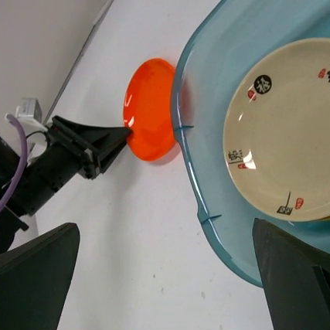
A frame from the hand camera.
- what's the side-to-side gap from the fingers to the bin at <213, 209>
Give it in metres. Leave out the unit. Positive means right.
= 0.041
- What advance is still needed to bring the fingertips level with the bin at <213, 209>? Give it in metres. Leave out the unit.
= 0.089
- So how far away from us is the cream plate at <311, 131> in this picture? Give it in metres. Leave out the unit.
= 0.255
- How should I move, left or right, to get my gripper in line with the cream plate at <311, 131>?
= right
